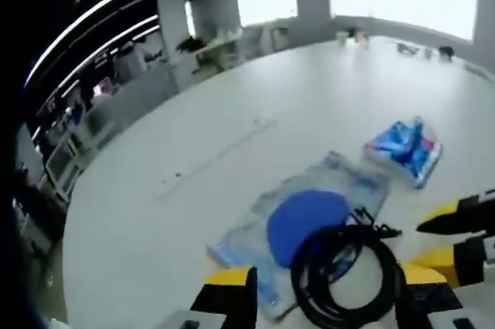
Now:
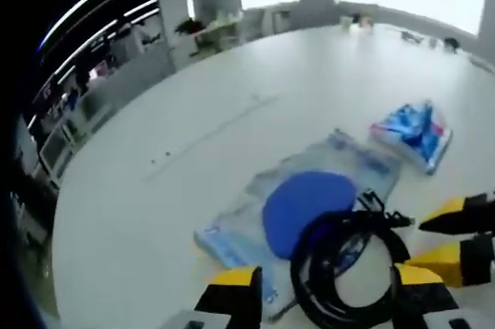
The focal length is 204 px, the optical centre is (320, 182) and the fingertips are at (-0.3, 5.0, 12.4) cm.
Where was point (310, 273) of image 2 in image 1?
[309, 280]
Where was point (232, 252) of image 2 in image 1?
[239, 262]
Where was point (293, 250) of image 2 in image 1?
[293, 260]
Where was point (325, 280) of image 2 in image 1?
[322, 286]
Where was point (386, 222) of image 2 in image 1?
[375, 234]
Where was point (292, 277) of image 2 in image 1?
[293, 284]
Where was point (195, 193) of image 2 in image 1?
[205, 211]
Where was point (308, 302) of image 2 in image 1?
[307, 305]
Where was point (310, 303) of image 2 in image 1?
[308, 305]
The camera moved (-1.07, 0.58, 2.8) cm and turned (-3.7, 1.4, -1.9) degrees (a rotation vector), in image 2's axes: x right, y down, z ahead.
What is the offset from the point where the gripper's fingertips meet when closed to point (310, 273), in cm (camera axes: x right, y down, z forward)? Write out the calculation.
In image 1: (309, 280)
Lens distortion: small
Corrected for the turn = (309, 280) rotated by (3.7, -1.4, 1.9) degrees = (301, 264)
Parallax in x = 301 - 310 = -9 px, too small to triangulate
Depth by eye ~ 15.7 cm
Right of the camera ~ -0.9 cm
Down from the camera ~ 7.6 cm
From the fingertips = (right, down, depth) - fingertips = (-0.9, 7.6, 15.7) - (-0.3, 5.0, 12.4) = (-0.6, 2.6, 3.3) cm
Between the fingers? no
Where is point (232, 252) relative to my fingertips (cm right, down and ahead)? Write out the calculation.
In image 1: (239, 262)
Lens distortion: too large to triangulate
Depth by eye ~ 16.3 cm
Right of the camera ~ -7.9 cm
Down from the camera ~ 6.3 cm
From the fingertips = (right, down, depth) - fingertips = (-7.9, 6.3, 16.3) - (-0.3, 5.0, 12.4) = (-7.6, 1.3, 3.9) cm
Between the fingers? no
